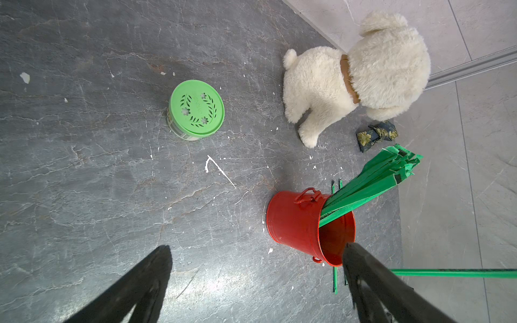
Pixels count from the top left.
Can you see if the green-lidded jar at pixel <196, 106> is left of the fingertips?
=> Yep
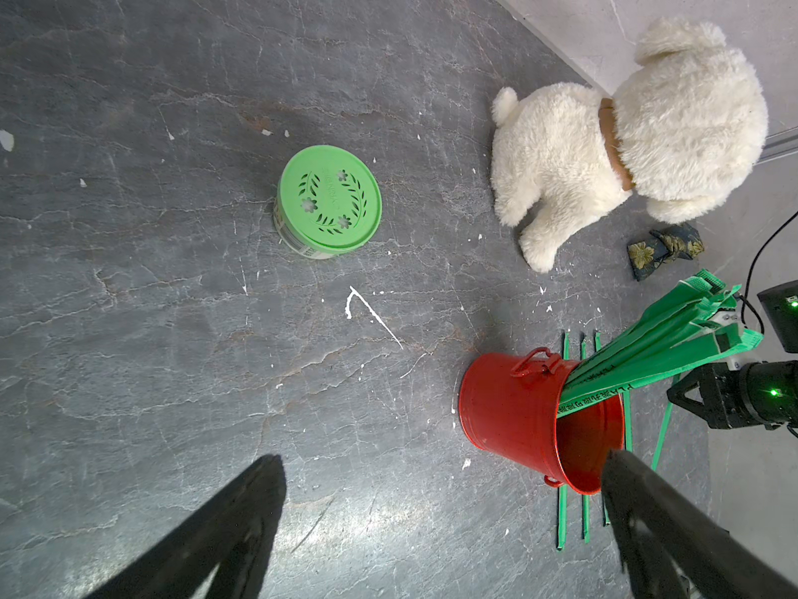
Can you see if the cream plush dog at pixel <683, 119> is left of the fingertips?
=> Nope
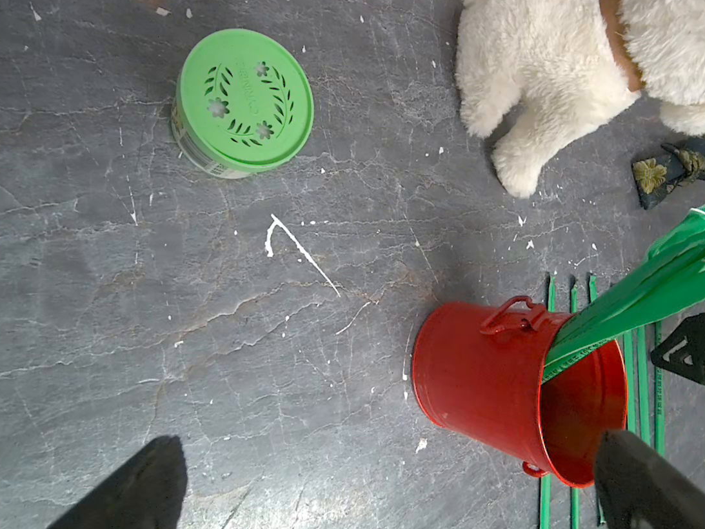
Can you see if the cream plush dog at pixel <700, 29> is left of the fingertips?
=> Nope
